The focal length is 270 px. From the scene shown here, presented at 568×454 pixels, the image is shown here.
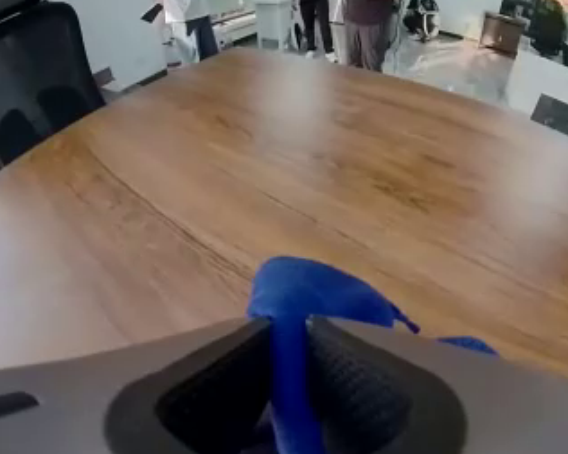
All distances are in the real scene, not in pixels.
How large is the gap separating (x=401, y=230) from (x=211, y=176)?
0.770ft

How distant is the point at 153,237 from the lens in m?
0.279

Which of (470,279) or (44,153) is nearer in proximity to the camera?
(470,279)

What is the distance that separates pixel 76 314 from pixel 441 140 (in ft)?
1.657

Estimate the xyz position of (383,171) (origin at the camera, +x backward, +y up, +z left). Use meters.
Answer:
(-0.325, 0.068, -0.126)

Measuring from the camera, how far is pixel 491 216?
270 millimetres

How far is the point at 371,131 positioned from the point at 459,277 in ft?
0.805

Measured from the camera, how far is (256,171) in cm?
33.6

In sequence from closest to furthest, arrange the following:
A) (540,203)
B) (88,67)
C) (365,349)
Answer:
1. (365,349)
2. (540,203)
3. (88,67)

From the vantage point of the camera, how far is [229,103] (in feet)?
1.507

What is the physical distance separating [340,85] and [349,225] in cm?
35.5

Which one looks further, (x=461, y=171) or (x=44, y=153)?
(x=44, y=153)

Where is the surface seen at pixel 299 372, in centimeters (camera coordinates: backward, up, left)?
(-10.1, -5.6, -0.6)

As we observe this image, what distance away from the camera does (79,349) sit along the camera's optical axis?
8.05 inches

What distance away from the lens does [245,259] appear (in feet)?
0.851

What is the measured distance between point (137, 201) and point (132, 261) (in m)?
0.087

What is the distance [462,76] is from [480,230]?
4212 mm

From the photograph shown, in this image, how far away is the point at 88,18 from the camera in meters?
2.176

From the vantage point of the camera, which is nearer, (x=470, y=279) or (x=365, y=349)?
(x=365, y=349)

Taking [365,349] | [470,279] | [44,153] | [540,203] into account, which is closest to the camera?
[365,349]

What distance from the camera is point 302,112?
42.4 cm

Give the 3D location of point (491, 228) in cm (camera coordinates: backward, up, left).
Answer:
(-26.0, -0.9, -23.0)

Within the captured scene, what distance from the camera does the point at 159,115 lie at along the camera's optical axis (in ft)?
1.471
